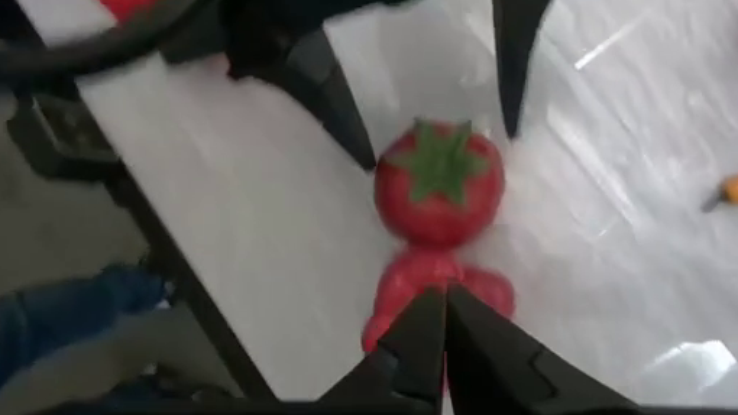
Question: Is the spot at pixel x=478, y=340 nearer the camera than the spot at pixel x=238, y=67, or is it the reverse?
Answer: the spot at pixel x=478, y=340

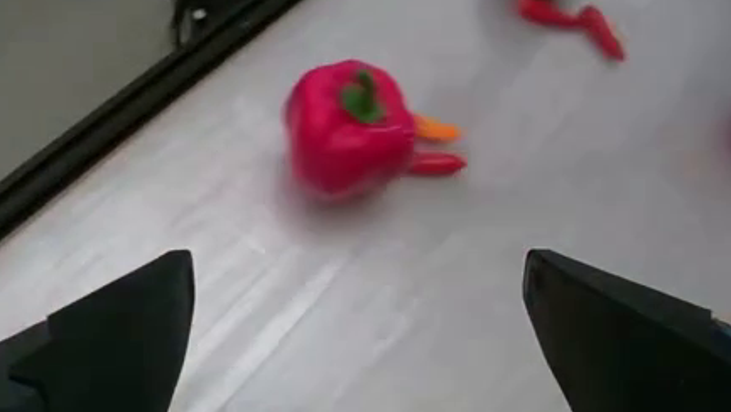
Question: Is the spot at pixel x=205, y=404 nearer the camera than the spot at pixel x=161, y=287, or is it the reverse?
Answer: the spot at pixel x=161, y=287

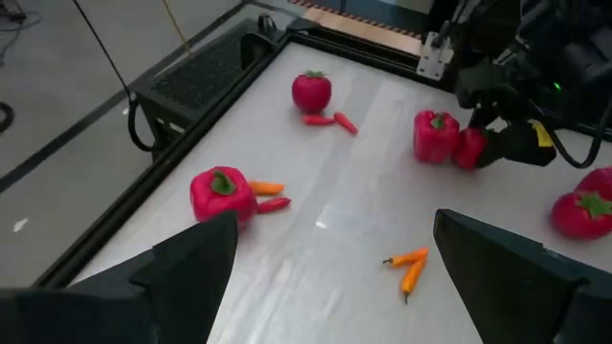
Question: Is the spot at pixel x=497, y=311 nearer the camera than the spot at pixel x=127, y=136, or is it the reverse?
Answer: the spot at pixel x=497, y=311

